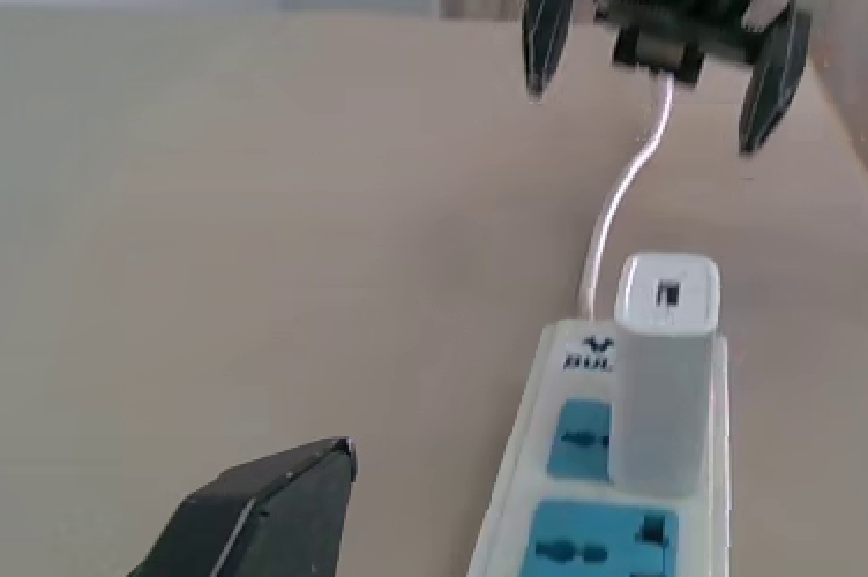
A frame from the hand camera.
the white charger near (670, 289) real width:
0.9 inches
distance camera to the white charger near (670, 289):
8.4 inches
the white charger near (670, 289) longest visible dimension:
2.3 inches
